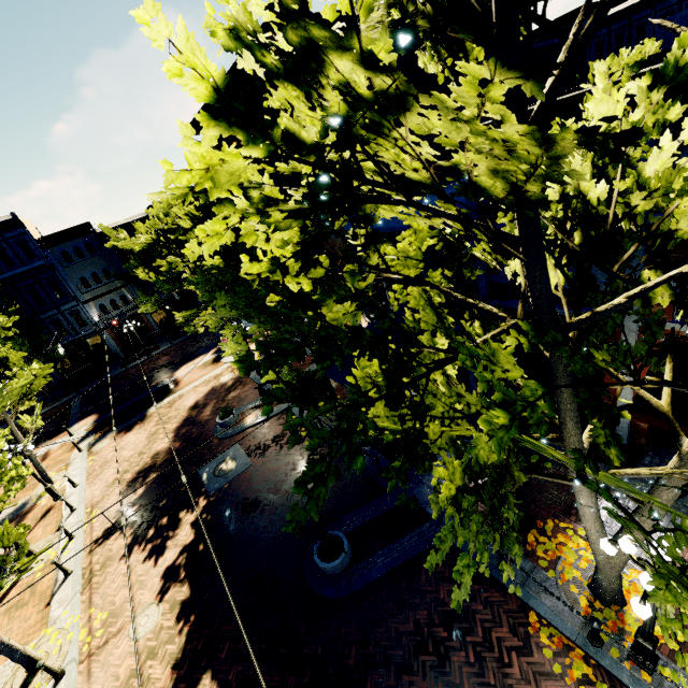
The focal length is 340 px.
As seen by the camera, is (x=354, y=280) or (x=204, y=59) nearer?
(x=204, y=59)

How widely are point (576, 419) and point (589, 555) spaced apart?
5.05m

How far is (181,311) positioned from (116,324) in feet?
37.1

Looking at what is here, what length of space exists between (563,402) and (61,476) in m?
23.9

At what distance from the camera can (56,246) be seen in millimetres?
30234

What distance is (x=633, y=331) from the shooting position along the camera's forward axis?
28.1 ft

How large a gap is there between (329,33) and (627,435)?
12.5 metres

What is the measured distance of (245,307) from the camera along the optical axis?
465 inches

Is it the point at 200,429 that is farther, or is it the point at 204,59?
the point at 200,429

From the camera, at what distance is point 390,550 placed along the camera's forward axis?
32.1ft

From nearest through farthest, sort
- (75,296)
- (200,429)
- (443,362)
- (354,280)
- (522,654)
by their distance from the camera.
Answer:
(443,362) → (354,280) → (522,654) → (200,429) → (75,296)

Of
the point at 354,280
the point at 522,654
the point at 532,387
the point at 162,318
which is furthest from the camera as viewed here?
the point at 162,318

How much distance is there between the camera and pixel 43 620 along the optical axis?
11.4 meters

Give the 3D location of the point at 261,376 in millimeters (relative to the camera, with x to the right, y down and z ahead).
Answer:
(-5032, 2006, 21047)

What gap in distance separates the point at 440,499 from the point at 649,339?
4.80 metres

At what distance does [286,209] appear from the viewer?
3350mm

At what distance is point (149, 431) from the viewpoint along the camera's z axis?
20.2 metres

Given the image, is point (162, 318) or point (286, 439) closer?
point (286, 439)

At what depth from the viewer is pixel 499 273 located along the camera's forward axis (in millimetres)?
10836

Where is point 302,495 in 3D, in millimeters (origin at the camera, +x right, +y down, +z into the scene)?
(-332, 1211, 2758)

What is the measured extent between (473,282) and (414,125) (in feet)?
63.0

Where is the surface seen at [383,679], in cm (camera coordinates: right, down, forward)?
(86, 740, 758)

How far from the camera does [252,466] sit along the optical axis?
14.9m
